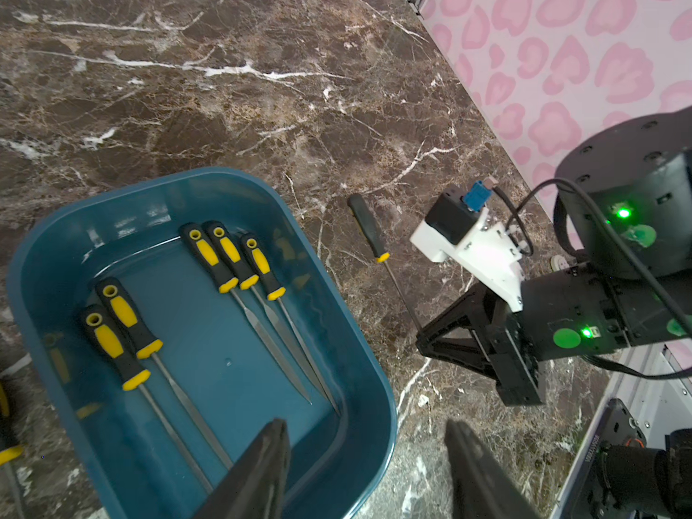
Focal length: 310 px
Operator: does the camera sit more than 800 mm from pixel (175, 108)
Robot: no
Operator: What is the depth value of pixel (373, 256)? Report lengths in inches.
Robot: 14.0 in
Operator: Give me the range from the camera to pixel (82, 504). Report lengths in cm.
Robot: 20.5 cm
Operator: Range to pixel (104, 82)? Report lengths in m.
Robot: 0.306 m
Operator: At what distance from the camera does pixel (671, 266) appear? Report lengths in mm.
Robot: 139 mm
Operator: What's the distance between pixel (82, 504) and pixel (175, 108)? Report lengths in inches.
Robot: 12.2 in
